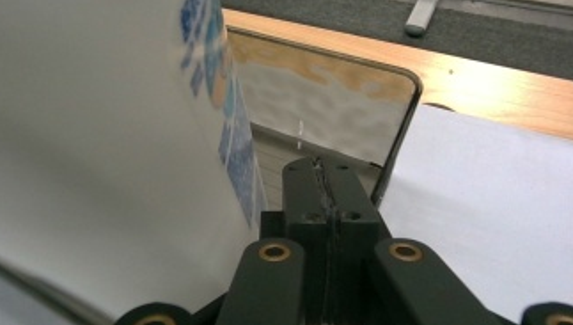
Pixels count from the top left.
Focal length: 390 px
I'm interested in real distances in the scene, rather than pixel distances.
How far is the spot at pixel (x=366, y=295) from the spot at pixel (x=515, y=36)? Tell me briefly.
roughly 146.6 cm
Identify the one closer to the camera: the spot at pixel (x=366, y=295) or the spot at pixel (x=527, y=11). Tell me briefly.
The spot at pixel (x=366, y=295) is closest.
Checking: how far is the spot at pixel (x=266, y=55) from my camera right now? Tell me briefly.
It's roughly 21.3 cm from the lens.
